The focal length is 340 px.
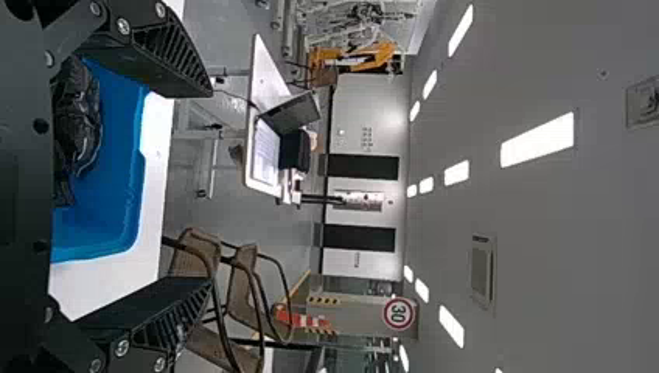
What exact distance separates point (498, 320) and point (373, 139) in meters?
6.10

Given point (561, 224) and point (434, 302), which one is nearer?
point (561, 224)

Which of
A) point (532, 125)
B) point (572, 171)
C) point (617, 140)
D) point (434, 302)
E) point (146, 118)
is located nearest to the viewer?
point (146, 118)

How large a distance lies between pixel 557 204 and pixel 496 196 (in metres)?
1.20

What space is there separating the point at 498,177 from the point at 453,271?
2.12 meters

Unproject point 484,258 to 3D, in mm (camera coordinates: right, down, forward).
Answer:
(1832, 908, 4127)

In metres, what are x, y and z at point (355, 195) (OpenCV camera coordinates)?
(0.565, 0.283, 9.433)

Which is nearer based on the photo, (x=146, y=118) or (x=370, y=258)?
(x=146, y=118)

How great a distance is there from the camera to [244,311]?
77.24 inches

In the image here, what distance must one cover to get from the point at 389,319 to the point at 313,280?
514.4 cm

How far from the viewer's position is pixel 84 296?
44.2 centimetres

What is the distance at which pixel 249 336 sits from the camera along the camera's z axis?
12.427ft

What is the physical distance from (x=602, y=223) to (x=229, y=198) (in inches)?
112.06

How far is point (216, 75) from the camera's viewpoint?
4.496 feet

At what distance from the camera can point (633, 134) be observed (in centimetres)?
202.6

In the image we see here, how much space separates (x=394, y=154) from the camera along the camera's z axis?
9120 mm

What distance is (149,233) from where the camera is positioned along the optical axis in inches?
22.54

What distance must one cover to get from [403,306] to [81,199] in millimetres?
4901

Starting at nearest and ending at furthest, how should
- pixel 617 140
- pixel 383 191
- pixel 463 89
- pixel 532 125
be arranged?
pixel 617 140, pixel 532 125, pixel 463 89, pixel 383 191

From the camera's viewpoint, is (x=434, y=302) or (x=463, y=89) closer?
(x=463, y=89)

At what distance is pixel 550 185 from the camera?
2872 mm

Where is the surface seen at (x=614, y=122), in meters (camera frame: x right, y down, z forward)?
(1.827, -0.411, 2.183)

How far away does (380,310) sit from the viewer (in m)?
8.02
